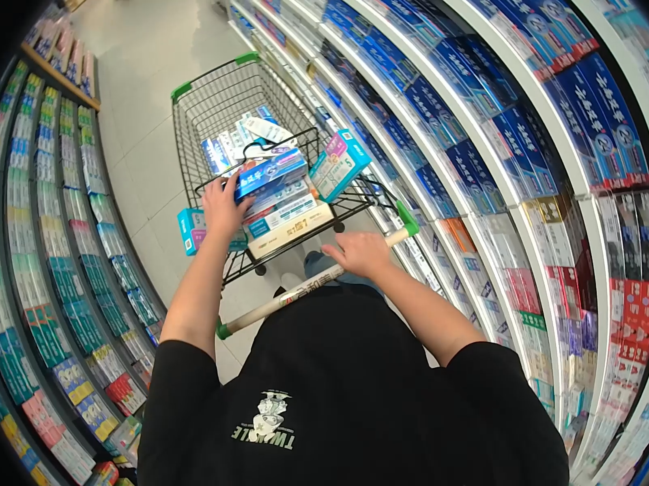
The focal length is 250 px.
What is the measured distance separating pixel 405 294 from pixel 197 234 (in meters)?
0.484

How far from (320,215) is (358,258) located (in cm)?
19.3

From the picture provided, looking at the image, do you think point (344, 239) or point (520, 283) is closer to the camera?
point (344, 239)

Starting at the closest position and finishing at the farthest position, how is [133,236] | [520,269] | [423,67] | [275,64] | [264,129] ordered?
1. [423,67]
2. [520,269]
3. [264,129]
4. [275,64]
5. [133,236]

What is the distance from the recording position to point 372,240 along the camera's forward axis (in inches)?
19.88

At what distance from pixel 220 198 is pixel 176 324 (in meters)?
0.294

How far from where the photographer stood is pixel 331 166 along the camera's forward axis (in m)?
0.657

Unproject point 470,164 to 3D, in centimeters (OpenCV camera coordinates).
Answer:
(41.6, -23.3, 60.4)

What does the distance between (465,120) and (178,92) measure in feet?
3.124

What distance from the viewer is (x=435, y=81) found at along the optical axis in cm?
49.1

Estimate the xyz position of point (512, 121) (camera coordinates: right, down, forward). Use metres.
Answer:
(0.404, -0.275, 0.380)

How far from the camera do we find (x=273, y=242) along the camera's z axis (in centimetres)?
62.5

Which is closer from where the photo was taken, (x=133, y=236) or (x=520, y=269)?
(x=520, y=269)

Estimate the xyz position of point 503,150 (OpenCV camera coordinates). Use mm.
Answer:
(420, -228, 449)

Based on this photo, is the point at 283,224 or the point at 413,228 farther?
the point at 283,224

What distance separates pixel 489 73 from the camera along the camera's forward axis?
1.391ft

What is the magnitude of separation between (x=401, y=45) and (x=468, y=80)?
0.208 m

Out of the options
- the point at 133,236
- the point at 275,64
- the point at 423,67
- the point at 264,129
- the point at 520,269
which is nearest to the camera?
the point at 423,67

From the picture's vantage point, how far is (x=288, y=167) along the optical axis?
0.577m

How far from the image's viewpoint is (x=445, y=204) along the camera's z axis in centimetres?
83.6

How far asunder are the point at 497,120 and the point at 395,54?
0.379 m

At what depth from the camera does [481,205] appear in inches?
25.77

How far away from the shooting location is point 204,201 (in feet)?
1.724
